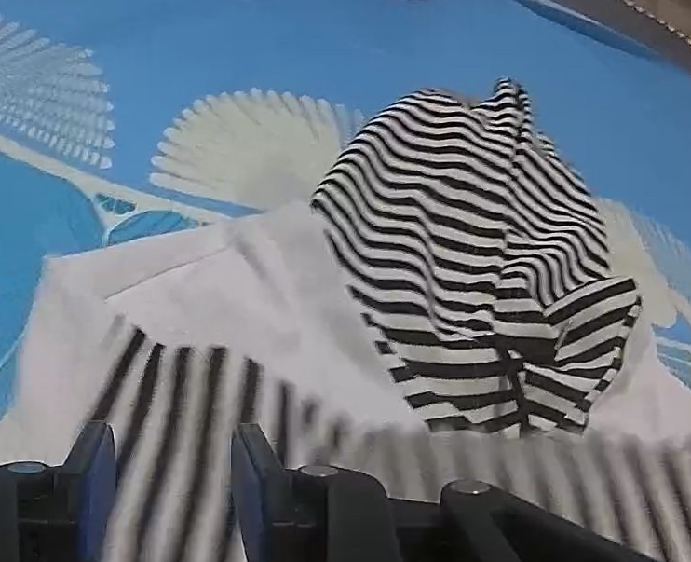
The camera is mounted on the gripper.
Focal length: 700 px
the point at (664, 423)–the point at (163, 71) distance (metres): 0.423
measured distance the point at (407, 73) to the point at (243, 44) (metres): 0.163
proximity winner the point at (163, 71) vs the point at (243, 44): point at (163, 71)
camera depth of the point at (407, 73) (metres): 0.622
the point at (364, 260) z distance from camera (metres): 0.381
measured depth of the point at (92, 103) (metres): 0.408
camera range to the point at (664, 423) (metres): 0.428
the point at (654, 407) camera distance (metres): 0.431
